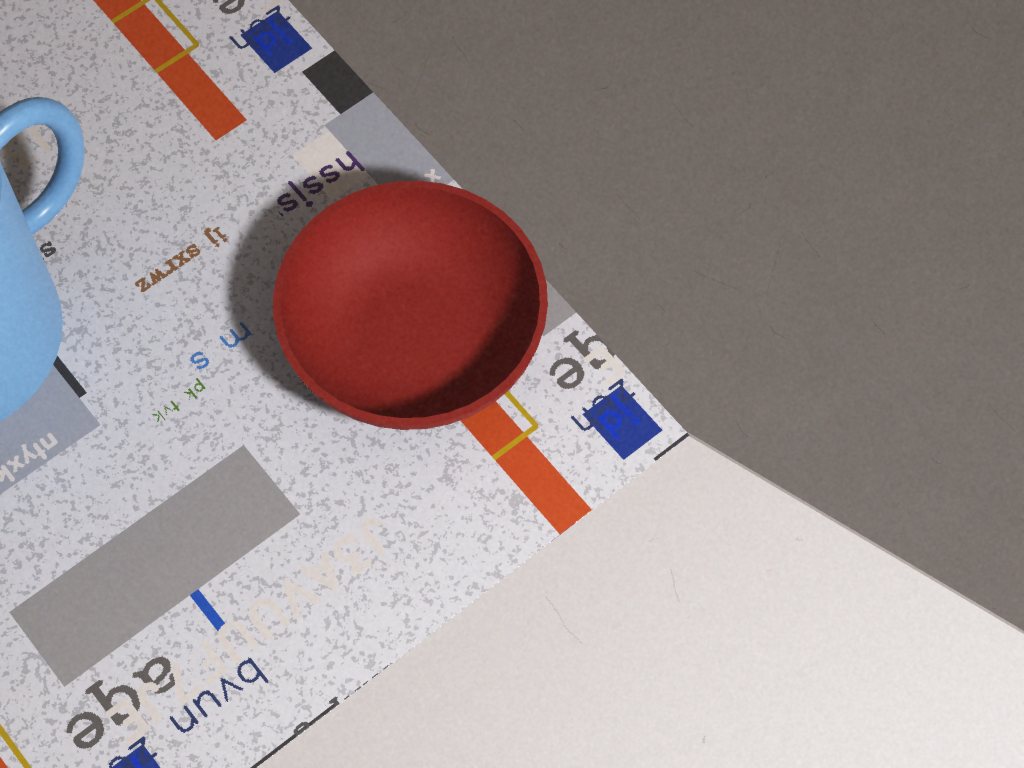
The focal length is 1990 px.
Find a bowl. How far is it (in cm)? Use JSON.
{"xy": [410, 304], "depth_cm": 76.9}
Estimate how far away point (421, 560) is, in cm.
73.0
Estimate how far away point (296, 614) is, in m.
0.721
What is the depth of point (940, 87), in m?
1.920
